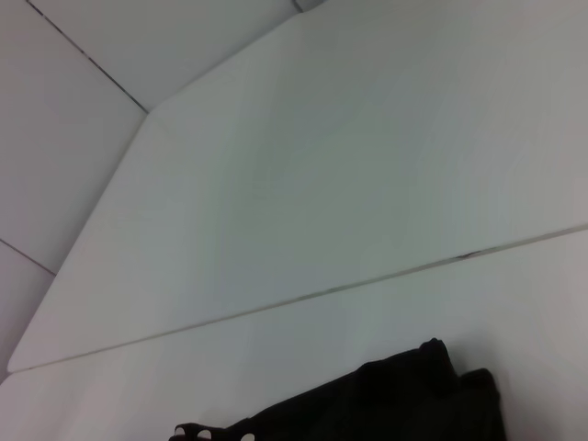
closer to camera: the surface at (408, 126) or the surface at (329, 67)?
a) the surface at (408, 126)
b) the surface at (329, 67)
a) the surface at (408, 126)
I wonder if the surface at (432, 338) is further away from the camera than the surface at (32, 14).
a) No
b) Yes
a) No
The surface at (130, 109) is how far from the camera?
a) 54.2 cm
b) 224.0 cm
c) 455.3 cm
d) 110.2 cm
d) 110.2 cm
Camera distance of the surface at (239, 262)?
a) 31.8 cm
b) 55.3 cm
b) 55.3 cm
How far is the surface at (534, 264) from where the picture was taken?
a) 64.3 cm
b) 33.5 cm
b) 33.5 cm
Give the 3D distance separating the surface at (329, 67) and the surface at (534, 264).
a) 28.6 cm
b) 66.7 cm
c) 18.8 cm
d) 43.7 cm
d) 43.7 cm
Give the 3D distance separating the surface at (32, 14) and the surface at (408, 126).
a) 156.5 cm
b) 77.9 cm
b) 77.9 cm
